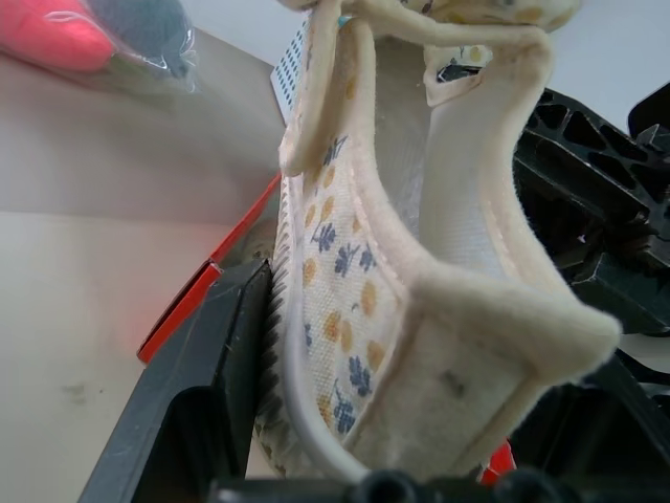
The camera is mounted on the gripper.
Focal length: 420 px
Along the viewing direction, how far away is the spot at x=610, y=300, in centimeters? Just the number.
10.2

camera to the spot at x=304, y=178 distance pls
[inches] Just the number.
3.3

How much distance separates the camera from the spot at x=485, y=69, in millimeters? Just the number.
83

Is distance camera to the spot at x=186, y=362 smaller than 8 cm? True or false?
True.

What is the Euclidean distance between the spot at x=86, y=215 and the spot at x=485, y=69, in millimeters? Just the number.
227

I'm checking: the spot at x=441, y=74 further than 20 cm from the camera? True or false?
False.

